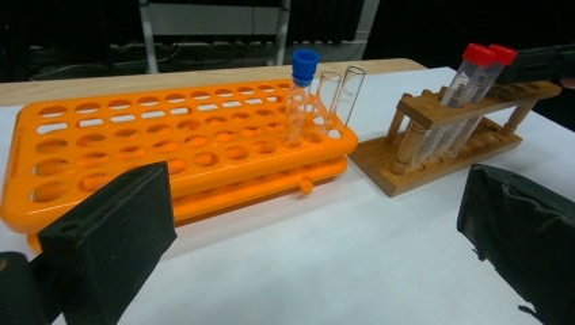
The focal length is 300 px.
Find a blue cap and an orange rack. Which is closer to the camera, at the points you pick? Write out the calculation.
Blue cap: pixel (304, 57), depth ≈ 18.9 cm
Orange rack: pixel (206, 129), depth ≈ 23.4 cm
Comparison: 18.9 < 23.4
Answer: blue cap
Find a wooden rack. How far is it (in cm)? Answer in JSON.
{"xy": [381, 156], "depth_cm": 29.9}
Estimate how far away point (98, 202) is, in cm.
6.4
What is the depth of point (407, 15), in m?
1.302
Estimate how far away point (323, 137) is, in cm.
24.5
